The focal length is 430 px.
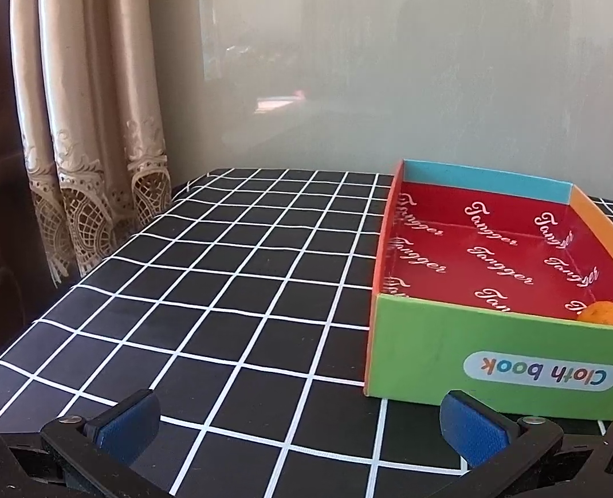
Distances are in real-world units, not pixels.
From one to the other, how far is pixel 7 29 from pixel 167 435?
27.21 inches

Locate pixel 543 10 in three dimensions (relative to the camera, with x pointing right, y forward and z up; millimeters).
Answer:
(316, 447, 331)

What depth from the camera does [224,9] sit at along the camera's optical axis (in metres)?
0.548

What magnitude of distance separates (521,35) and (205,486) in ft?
1.973

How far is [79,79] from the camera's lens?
48.6 cm

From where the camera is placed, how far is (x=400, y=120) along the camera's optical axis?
0.565 metres

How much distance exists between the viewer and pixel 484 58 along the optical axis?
0.500 m

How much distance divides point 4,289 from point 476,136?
0.759 metres

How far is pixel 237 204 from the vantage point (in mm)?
459

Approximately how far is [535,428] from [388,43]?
54.8 centimetres

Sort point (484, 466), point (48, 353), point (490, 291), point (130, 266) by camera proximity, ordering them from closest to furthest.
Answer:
point (484, 466) < point (48, 353) < point (490, 291) < point (130, 266)

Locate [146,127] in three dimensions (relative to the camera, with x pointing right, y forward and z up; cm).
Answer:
(-22.8, 56.8, 17.8)

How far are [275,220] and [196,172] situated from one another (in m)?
0.311

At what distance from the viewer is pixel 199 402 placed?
7.78 inches

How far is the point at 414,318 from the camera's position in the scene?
0.560ft

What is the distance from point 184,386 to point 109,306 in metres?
0.108

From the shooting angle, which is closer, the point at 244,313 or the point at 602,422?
the point at 602,422

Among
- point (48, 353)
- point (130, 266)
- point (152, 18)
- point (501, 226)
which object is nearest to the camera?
point (48, 353)

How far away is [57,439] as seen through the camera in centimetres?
7.4

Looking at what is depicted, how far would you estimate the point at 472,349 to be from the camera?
16.9cm

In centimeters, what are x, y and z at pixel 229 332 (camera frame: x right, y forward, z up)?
(-4.6, 25.1, -4.9)

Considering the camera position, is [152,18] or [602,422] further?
[152,18]

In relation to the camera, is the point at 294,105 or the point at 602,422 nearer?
the point at 602,422
